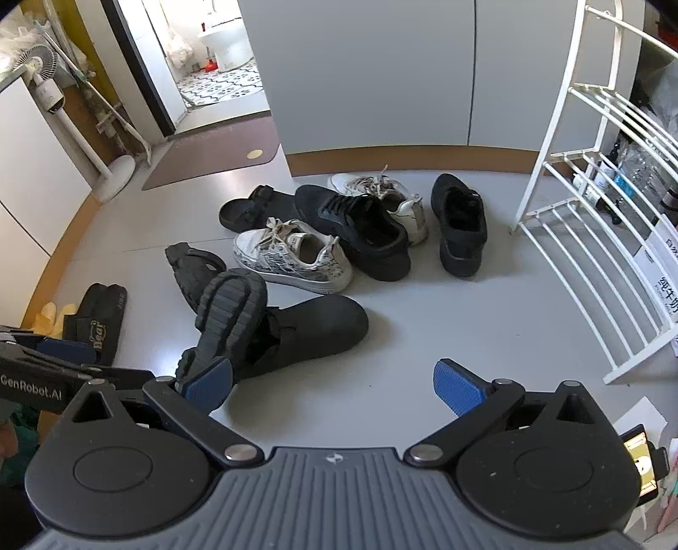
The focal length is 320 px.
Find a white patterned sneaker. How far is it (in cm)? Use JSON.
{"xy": [288, 253], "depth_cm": 59.0}
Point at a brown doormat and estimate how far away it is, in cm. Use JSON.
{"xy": [250, 142], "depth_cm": 103.8}
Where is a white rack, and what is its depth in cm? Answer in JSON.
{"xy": [601, 276], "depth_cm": 55.1}
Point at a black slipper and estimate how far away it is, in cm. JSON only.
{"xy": [194, 266], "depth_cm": 61.9}
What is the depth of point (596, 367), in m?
0.454
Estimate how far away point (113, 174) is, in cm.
109.3
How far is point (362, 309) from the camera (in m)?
0.559
